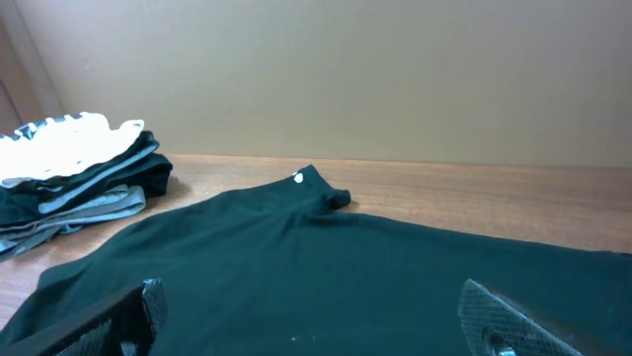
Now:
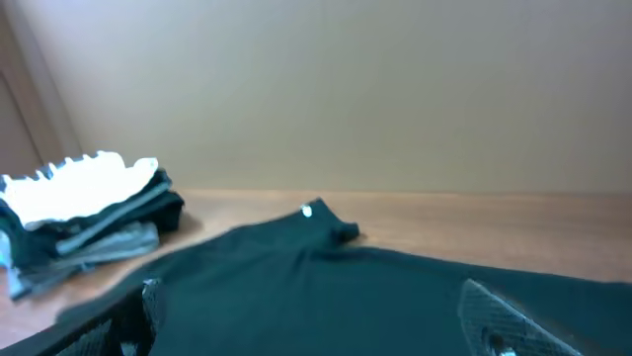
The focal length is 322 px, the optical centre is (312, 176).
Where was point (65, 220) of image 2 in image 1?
[46, 178]
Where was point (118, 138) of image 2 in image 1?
[103, 100]
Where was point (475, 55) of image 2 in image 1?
[477, 19]
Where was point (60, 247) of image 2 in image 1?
[43, 209]
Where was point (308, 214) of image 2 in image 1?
[299, 180]
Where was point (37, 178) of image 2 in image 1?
[16, 138]
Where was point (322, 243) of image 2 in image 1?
[312, 209]
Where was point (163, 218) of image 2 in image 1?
[150, 181]
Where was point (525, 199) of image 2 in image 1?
[517, 170]
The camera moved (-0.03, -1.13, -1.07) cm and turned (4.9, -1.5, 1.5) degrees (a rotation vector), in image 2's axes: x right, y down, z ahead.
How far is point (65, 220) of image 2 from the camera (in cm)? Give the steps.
In image 1: (46, 178)
Lens distortion: small
With the camera's turn undone = (46, 178) rotated by (-4.9, 1.5, -1.5) degrees = (59, 212)
Parallax in y = 212 - 220 = -8 px, too small to triangulate
Estimated depth ≈ 48.4 cm
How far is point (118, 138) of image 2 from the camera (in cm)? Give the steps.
In image 1: (103, 100)
Lens distortion: small
With the camera's turn undone = (103, 100) rotated by (-4.9, 1.5, -1.5) degrees = (116, 135)
Parallax in y = 135 - 138 = -3 px, too small to triangulate
Estimated depth ≈ 85.9 cm
